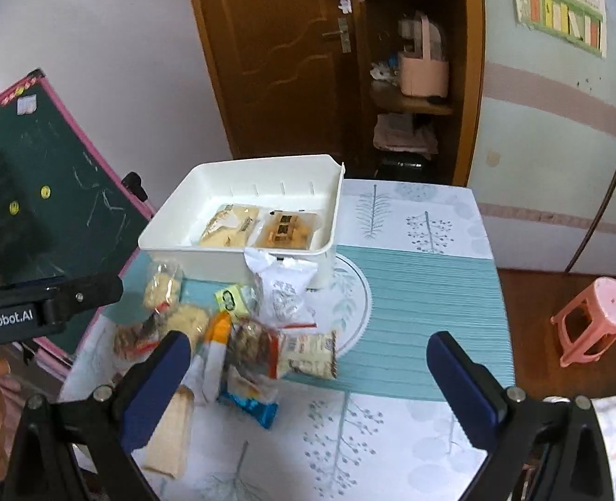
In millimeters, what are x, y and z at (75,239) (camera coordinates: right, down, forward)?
(-593, -27, 542)

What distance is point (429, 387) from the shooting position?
0.883 ft

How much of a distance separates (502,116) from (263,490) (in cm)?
102.0

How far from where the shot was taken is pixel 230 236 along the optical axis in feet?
1.419

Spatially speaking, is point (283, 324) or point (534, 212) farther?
point (534, 212)

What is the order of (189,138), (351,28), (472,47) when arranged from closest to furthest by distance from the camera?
(472,47)
(351,28)
(189,138)

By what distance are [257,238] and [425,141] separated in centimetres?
94.5

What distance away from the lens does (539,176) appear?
2.408ft

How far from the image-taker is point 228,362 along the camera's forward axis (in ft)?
1.002

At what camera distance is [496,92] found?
598mm

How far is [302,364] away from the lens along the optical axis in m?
0.288

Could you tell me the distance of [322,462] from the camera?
9.06 inches

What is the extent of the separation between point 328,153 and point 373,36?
2.429 ft

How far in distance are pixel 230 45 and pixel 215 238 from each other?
4.381 ft

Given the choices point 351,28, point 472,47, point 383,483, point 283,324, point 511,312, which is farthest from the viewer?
point 351,28

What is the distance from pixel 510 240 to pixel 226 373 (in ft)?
3.821

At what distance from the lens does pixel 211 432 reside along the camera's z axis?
262 mm

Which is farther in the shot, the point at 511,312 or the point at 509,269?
the point at 509,269

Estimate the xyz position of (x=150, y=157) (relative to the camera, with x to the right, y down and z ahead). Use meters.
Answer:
(-0.687, -0.406, 1.050)

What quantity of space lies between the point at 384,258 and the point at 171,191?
115.0 centimetres

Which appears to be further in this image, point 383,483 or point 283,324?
point 283,324

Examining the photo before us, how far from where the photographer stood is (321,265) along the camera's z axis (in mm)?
342

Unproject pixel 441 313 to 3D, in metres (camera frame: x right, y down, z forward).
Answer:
(0.173, 0.081, 0.331)
